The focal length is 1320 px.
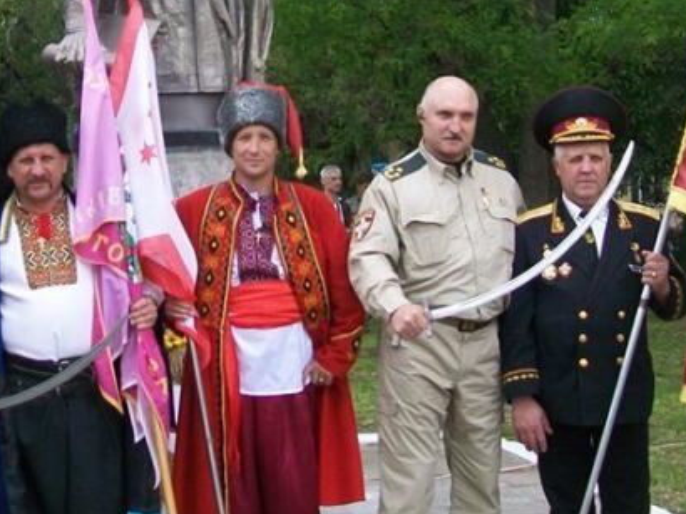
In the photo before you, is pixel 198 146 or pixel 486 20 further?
pixel 486 20

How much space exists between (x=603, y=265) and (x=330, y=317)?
3.14 ft

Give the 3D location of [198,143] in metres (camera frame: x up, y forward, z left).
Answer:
(0.50, 5.82, 0.64)

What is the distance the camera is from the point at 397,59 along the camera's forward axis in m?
13.5

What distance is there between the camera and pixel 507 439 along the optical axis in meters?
8.50

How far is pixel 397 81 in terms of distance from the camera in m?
14.4

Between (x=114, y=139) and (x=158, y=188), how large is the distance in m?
0.22

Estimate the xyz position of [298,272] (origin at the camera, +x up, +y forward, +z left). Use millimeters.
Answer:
(-53, 4689, 158)

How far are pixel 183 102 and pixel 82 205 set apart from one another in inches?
60.8

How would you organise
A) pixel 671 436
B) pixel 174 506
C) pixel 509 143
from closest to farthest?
1. pixel 174 506
2. pixel 671 436
3. pixel 509 143

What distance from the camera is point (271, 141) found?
15.3ft

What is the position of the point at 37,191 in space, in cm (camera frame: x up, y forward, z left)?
(22, 442, 104)

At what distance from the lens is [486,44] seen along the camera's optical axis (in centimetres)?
1326

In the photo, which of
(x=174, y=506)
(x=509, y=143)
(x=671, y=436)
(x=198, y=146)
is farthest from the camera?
(x=509, y=143)

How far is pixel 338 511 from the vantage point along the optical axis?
22.4 feet

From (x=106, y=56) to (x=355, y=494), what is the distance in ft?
7.05

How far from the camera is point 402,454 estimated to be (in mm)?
4749

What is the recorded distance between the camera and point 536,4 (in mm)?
14783

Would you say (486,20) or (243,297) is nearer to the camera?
(243,297)

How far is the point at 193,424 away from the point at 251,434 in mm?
222

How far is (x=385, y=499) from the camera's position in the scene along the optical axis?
189 inches

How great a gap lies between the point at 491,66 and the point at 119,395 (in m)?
9.57

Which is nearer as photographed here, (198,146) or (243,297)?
(243,297)
